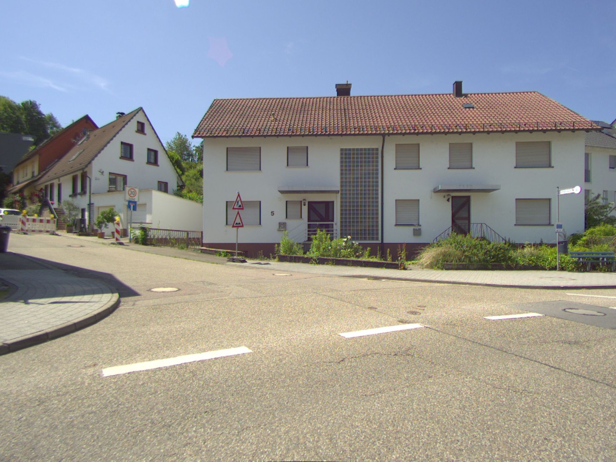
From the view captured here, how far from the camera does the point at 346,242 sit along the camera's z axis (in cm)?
1794

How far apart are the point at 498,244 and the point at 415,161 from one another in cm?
601

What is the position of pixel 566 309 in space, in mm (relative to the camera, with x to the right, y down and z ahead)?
(5179, 1519, 7619)

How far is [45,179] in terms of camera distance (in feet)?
108

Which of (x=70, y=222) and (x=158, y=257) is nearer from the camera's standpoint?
(x=158, y=257)

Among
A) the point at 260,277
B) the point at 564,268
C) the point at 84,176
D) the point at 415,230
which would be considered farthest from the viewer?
the point at 84,176

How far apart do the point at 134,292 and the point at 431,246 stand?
38.9 feet

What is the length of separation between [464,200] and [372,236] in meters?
4.98

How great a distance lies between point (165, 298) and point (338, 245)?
10013 mm

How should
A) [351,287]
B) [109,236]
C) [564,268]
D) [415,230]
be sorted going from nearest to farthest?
[351,287]
[564,268]
[415,230]
[109,236]

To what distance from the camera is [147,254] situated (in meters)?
16.8

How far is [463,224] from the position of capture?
1920 centimetres

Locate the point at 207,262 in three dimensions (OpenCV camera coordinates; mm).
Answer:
(-4048, 1236, 15242)

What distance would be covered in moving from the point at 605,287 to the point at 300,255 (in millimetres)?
10809

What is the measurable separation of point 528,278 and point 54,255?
16363 millimetres

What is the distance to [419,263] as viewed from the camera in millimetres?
15441

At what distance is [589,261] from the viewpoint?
1609 cm

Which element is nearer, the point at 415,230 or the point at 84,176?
the point at 415,230

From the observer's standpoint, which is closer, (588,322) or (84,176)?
(588,322)

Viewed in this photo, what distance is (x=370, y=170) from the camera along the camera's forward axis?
19760 millimetres

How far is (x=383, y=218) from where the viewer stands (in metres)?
19.4

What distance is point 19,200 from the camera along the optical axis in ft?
120

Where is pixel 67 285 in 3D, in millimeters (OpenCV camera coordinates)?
(-5046, 1103, 7929)
